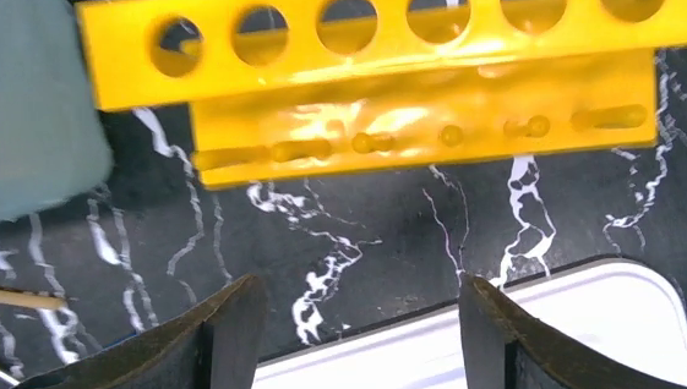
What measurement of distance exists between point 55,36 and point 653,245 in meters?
0.322

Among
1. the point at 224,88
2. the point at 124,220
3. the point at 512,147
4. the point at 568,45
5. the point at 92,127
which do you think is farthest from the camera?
the point at 124,220

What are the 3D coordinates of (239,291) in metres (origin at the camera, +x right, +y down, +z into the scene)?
(-0.025, 0.024, 0.131)

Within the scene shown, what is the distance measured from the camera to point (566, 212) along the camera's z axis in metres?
0.267

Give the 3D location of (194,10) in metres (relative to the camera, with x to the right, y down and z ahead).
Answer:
(-0.052, -0.065, 0.197)

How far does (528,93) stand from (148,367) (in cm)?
21.7

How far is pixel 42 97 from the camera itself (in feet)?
0.839

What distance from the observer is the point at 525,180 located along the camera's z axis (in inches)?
10.60

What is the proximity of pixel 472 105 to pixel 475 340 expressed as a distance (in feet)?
0.518

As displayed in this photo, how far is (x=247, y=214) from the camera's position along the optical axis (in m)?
0.299

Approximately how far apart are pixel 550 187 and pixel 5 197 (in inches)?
9.66

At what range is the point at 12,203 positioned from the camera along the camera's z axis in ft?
0.749

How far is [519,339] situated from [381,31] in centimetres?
12.6

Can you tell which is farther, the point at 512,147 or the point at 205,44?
the point at 512,147

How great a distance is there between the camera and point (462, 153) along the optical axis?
0.260 m

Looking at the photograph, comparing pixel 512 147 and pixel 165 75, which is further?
pixel 512 147

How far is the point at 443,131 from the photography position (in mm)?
258

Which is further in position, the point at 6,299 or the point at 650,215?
the point at 6,299

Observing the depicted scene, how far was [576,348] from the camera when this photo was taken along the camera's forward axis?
3.44 inches

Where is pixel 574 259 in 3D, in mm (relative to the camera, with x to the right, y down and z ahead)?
(122, 34, 269)

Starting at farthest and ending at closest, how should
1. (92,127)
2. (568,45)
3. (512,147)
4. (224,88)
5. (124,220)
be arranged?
1. (124,220)
2. (92,127)
3. (512,147)
4. (224,88)
5. (568,45)

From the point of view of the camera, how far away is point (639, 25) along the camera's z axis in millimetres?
168

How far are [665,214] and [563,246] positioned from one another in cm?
5.3
